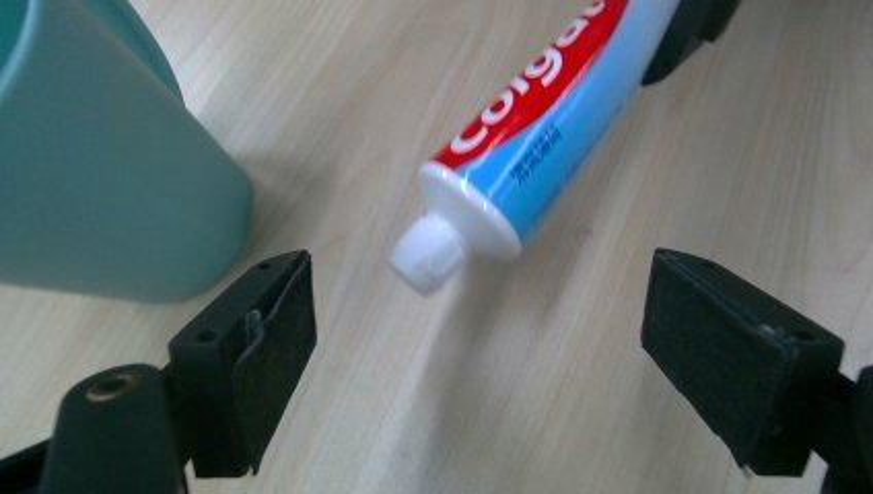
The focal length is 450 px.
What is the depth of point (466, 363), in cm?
15.9
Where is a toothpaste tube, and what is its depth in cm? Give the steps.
Position in the image: (495, 180)
Edge pixels: (493, 105), (580, 168)
Size in the image = √((580 − 493)² + (168 − 105)²) = 107 px
Real size ≈ 2.9 cm
Distance = focal length × real size / size in the image = 450 × 2.9 / 107 = 12.2 cm
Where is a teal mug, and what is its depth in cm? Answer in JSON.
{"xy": [126, 190], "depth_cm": 12.7}
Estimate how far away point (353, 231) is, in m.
0.18
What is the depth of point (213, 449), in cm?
6.7
